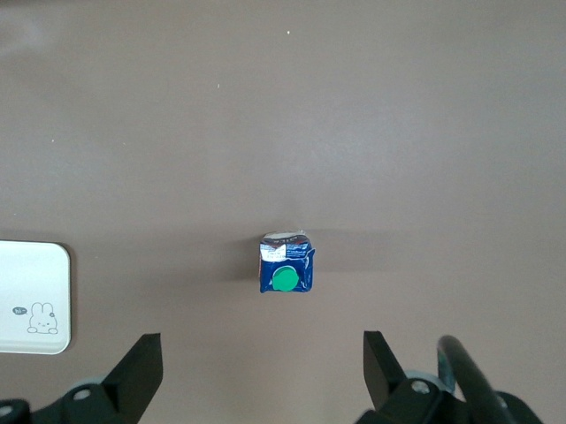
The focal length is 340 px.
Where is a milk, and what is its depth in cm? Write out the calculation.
Pixel: (285, 263)
Edge pixels: (260, 262), (313, 261)
Apparent span = √((313 − 260)² + (262 − 261)²) = 53 px
True span ≈ 7.1 cm
Depth = focal length × true span / apparent span = 340 × 7.1 / 53 = 45.5 cm
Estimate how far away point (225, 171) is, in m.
0.63
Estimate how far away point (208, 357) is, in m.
0.66
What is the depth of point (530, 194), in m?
0.62
